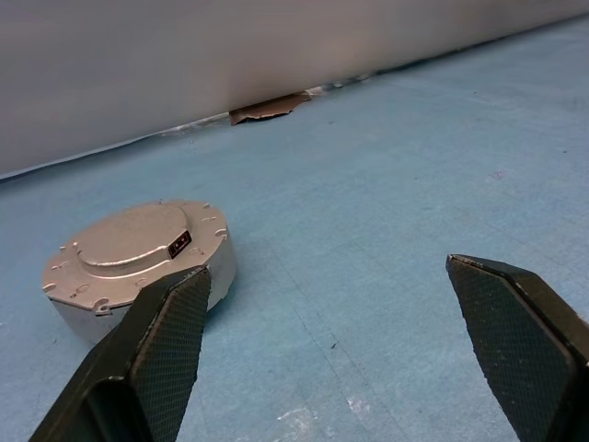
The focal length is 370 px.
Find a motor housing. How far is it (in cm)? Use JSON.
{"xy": [217, 271], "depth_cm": 18.8}
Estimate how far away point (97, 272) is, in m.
0.174
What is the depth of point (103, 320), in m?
0.162
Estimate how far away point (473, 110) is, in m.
0.393
